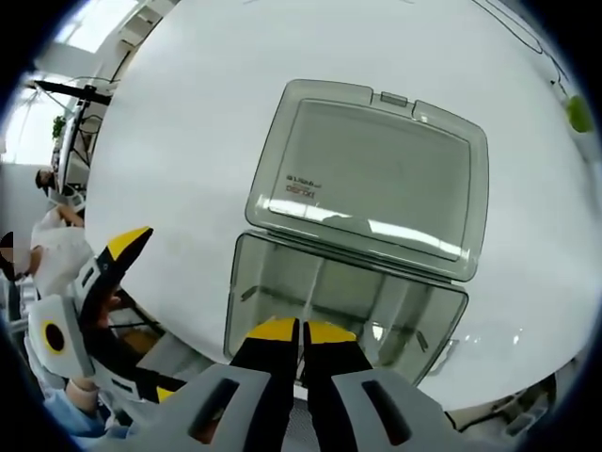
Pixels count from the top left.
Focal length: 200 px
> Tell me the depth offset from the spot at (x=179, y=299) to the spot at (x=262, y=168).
-7.7 centimetres
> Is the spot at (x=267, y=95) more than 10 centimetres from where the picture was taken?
Yes
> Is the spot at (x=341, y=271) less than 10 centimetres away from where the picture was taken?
No
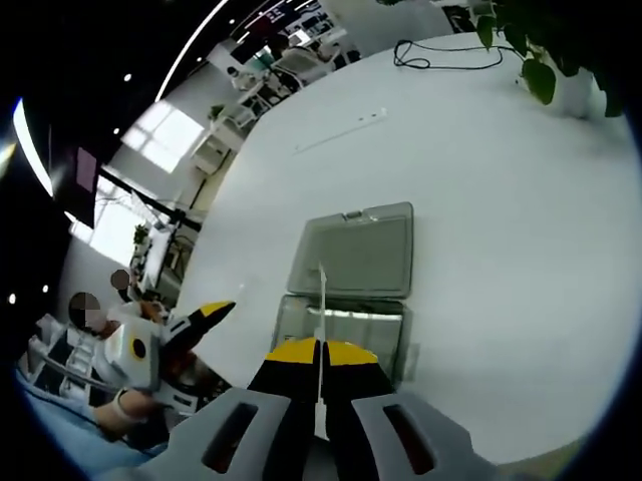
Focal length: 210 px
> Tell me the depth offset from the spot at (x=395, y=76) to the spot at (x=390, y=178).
-13.0 centimetres
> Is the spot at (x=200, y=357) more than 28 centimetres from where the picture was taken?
Yes
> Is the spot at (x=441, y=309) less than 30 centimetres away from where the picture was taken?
Yes
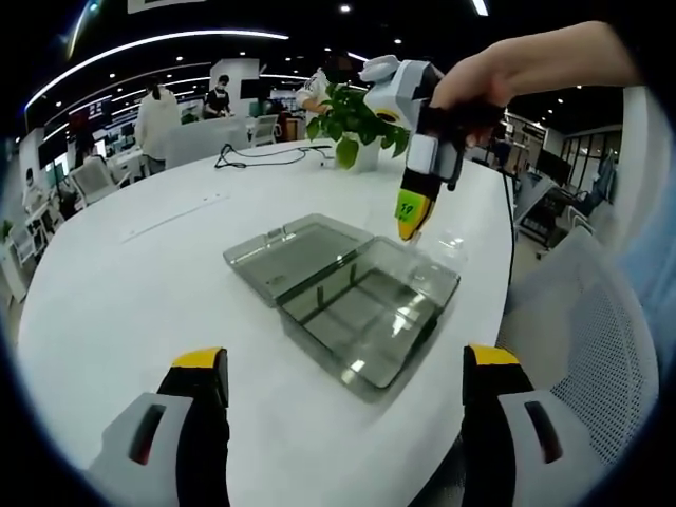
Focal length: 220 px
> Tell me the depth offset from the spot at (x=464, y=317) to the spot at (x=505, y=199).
47.8 centimetres
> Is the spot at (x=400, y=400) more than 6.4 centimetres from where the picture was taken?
Yes
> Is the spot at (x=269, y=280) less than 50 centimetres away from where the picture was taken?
Yes
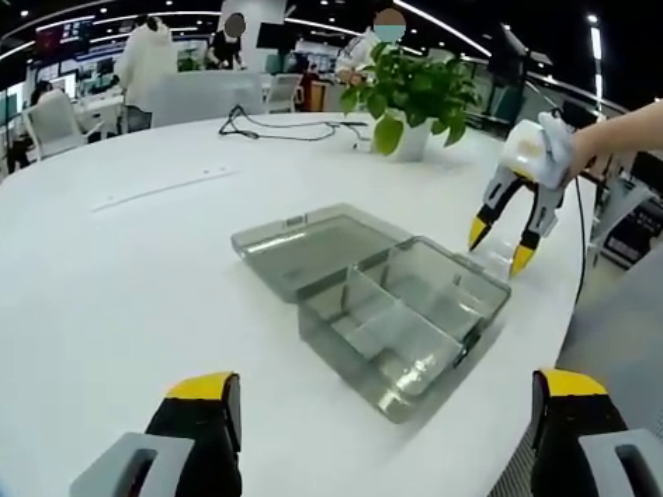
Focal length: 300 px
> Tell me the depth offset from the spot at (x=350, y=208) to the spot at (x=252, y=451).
-22.5 centimetres
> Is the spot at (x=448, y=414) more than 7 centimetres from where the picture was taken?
Yes
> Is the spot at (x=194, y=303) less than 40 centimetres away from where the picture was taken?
Yes
